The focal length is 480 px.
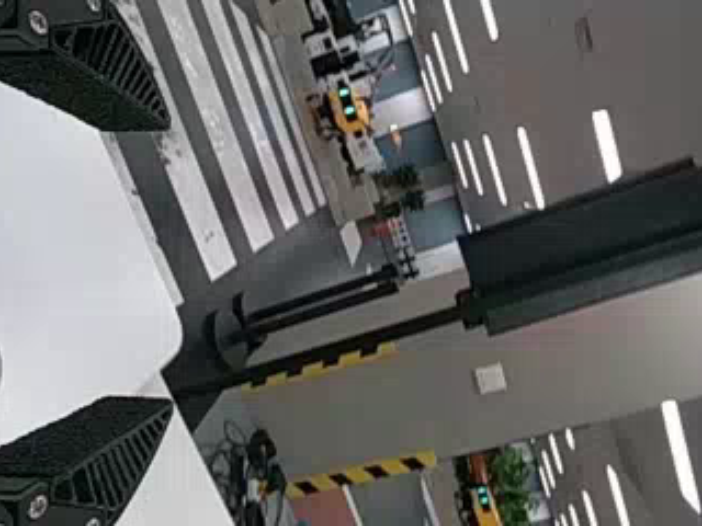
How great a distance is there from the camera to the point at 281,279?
3.516 meters

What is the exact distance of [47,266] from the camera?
1.348 feet

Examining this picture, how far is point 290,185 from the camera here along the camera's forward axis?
181.57 inches

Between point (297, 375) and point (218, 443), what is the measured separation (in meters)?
0.475

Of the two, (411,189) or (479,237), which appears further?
(411,189)

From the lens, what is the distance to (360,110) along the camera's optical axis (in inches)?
269.65

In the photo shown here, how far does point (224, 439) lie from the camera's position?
6.732ft

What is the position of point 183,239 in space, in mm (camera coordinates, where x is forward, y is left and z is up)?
(2256, 800, 110)

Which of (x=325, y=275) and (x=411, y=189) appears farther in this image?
(x=411, y=189)

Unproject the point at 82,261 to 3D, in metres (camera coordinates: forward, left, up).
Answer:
(0.455, 0.260, 0.001)

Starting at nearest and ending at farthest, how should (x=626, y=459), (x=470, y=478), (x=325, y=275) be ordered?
1. (x=325, y=275)
2. (x=626, y=459)
3. (x=470, y=478)

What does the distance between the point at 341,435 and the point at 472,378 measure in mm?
694

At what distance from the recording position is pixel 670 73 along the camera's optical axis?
273.8 centimetres

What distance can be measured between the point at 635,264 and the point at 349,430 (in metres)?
1.526

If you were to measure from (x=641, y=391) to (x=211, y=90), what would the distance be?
3.069 m

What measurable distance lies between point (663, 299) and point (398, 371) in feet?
3.960

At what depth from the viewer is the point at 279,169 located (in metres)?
4.413

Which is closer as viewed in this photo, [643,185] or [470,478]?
[643,185]

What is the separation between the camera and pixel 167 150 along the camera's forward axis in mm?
2361

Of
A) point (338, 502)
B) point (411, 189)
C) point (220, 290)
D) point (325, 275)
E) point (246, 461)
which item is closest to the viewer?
point (246, 461)

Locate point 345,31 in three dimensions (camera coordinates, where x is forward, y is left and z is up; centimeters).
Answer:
(929.8, 11.4, 455.1)

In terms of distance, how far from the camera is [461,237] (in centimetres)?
148.5

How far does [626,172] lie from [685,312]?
6.310ft
